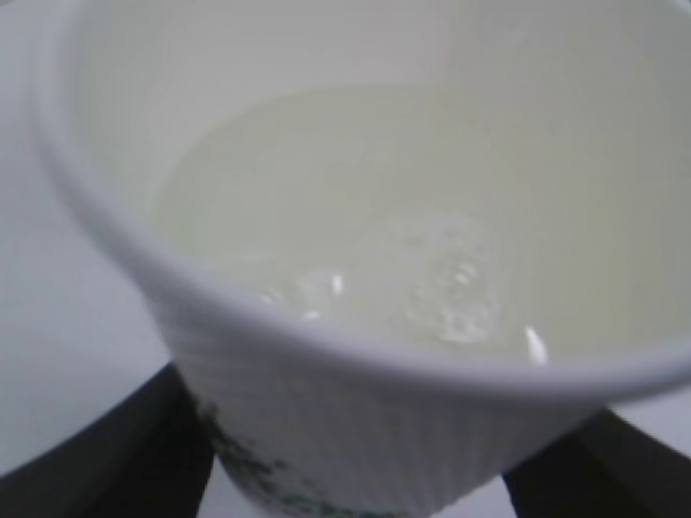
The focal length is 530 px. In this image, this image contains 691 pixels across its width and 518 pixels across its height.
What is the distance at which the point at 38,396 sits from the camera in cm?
21.1

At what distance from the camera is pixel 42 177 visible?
0.309 metres

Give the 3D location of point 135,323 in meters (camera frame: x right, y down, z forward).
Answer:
(-0.094, 0.037, 0.239)

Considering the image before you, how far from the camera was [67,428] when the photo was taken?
202 mm

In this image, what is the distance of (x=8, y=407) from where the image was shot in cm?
20.7

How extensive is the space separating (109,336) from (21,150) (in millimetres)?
163

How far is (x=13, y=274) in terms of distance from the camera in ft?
0.834

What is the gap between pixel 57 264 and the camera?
0.261 m

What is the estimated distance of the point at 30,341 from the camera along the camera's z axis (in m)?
0.228

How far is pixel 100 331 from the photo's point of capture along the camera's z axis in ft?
0.770

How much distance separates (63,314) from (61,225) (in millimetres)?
63

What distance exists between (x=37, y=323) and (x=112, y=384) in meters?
0.050

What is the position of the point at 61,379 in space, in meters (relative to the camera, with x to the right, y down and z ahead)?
(-0.115, 0.056, 0.217)

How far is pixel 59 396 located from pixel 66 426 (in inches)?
0.57

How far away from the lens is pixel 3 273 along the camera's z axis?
25.4 centimetres

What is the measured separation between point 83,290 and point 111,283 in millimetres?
12

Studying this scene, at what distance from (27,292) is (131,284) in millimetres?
45

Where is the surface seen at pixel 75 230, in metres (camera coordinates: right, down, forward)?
(-0.141, -0.006, 0.279)
